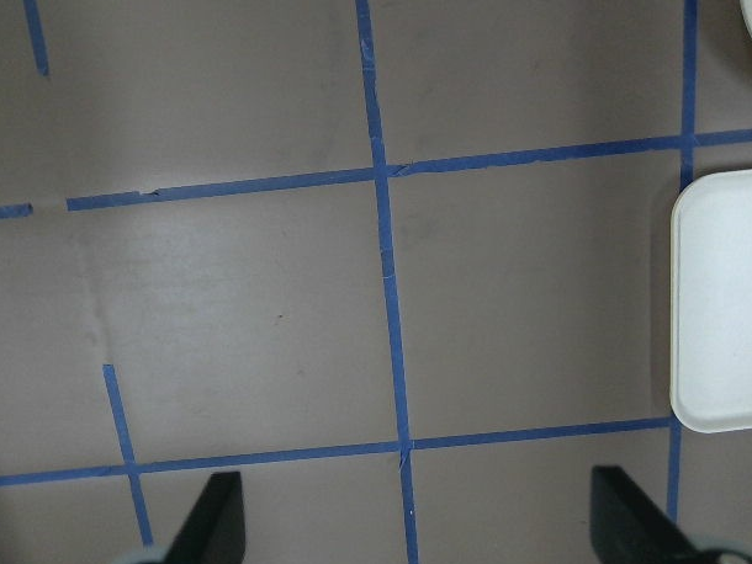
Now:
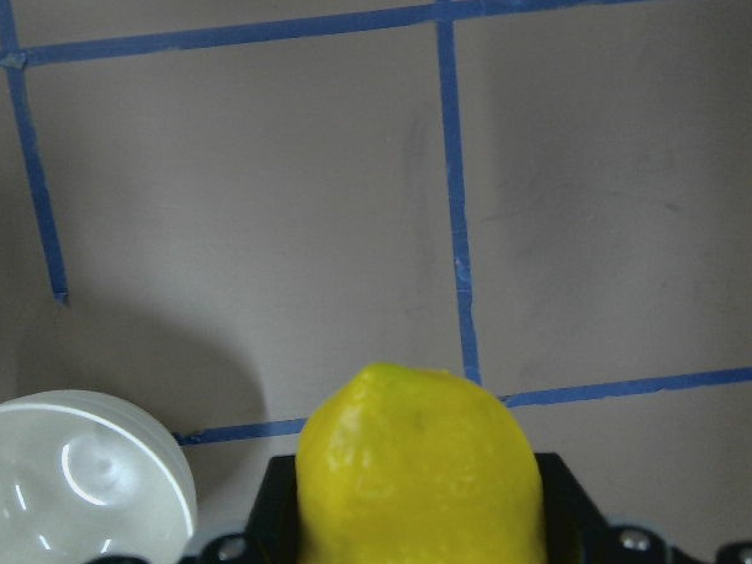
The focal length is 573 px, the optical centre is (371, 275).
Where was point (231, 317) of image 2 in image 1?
[178, 90]
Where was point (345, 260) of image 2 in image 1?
[270, 41]
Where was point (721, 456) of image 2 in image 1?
[590, 223]
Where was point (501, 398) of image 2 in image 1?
[402, 166]
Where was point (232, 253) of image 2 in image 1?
[178, 34]
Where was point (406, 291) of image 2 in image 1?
[320, 69]
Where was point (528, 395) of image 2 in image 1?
[424, 164]
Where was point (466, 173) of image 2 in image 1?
out of view
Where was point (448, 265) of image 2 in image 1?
[354, 46]
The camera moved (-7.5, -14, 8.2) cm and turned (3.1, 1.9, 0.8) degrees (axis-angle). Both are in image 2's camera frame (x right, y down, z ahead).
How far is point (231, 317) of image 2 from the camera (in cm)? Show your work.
In image 1: (178, 90)
Lens distortion: small
With the camera's turn undone = (178, 90) rotated by (-3.1, -1.9, -0.8) degrees = (157, 125)
Parallax in y = 125 - 317 = -192 px
Pixels from centre = 125 - 275 = -150 px
Depth = (focal length · move down - pixels from centre · move ahead) / parallax = (573 · (-14) - (-150) · 8.2) / (-192) = (-8022 - (-1230)) / (-192) = -6792 / (-192) = 35.4 cm
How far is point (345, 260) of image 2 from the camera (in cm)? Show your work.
In image 1: (270, 41)
Lens distortion: small
With the camera's turn undone = (270, 41) rotated by (-3.1, -1.9, -0.8) degrees = (250, 77)
Parallax in y = 77 - 260 = -183 px
Pixels from centre = 77 - 275 = -198 px
Depth = (focal length · move down - pixels from centre · move ahead) / parallax = (573 · (-14) - (-198) · 8.2) / (-183) = (-8022 - (-1623.6)) / (-183) = -6398.4 / (-183) = 35.0 cm
